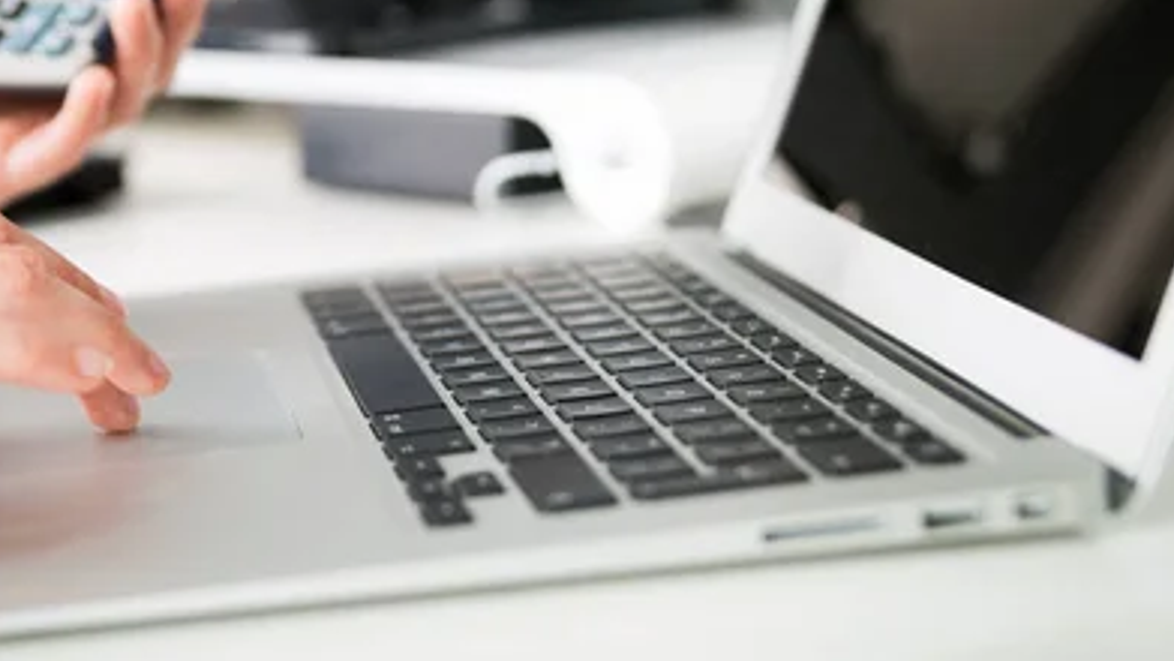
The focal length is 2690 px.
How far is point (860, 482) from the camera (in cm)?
51.9
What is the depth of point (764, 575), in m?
0.51
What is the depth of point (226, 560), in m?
0.50
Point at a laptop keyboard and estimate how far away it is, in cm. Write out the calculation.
Pixel: (599, 389)
Endpoints: (334, 359), (959, 455)
Apparent span = sqrt((959 - 334)^2 + (455 - 359)^2) = 632 px
Physical span: about 13.6 cm
Depth = focal length * physical span / apparent span = 2690 * 13.6 / 632 = 57.9 cm
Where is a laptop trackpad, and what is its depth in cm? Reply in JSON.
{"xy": [163, 425], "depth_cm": 58.2}
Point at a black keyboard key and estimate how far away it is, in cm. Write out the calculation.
Pixel: (559, 485)
Endpoints: (511, 473), (617, 500)
Apparent span = sqrt((617 - 511)^2 + (500 - 473)^2) = 109 px
Physical span: about 2.1 cm
Depth = focal length * physical span / apparent span = 2690 * 2.1 / 109 = 51.8 cm
